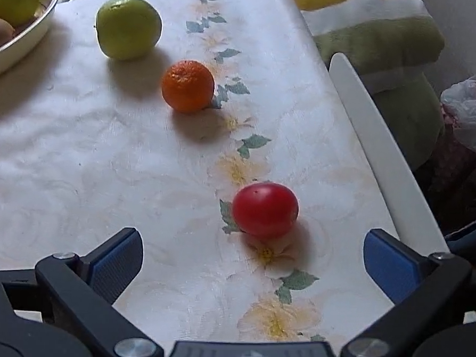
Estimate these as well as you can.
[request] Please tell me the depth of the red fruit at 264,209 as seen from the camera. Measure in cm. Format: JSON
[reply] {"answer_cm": 19.6}
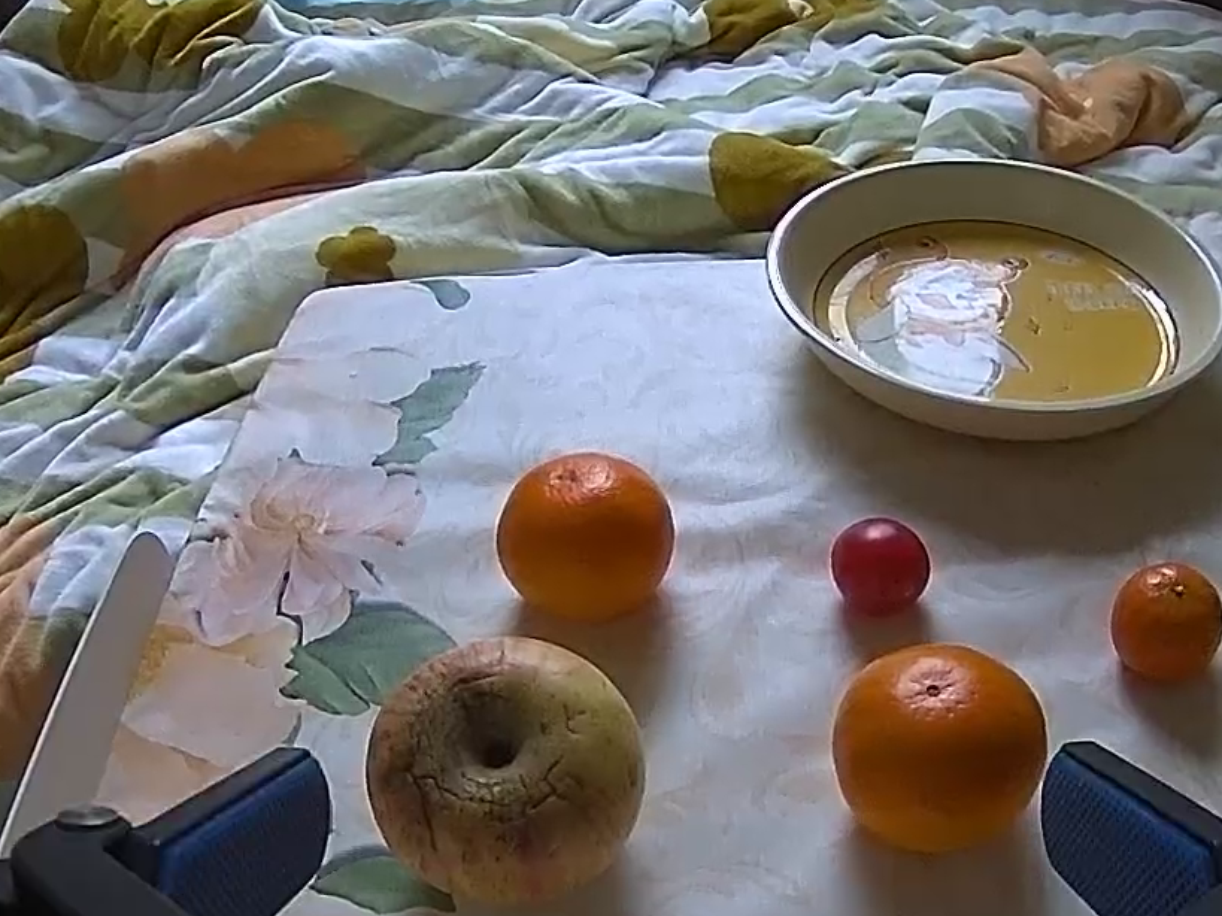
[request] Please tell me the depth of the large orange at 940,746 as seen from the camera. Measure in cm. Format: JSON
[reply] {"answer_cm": 27.2}
